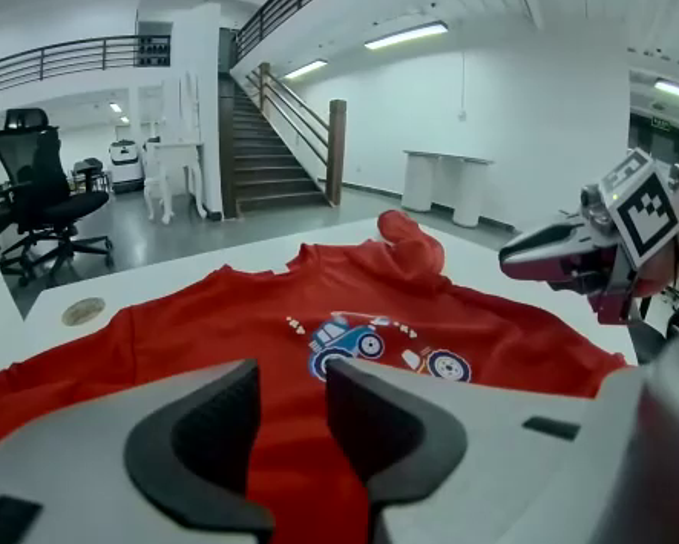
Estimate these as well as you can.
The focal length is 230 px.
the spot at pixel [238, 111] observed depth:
3.2 m
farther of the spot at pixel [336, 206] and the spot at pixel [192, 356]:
The spot at pixel [336, 206]
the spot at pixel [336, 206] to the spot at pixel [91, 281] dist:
2.8 m
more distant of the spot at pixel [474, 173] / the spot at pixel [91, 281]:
The spot at pixel [474, 173]
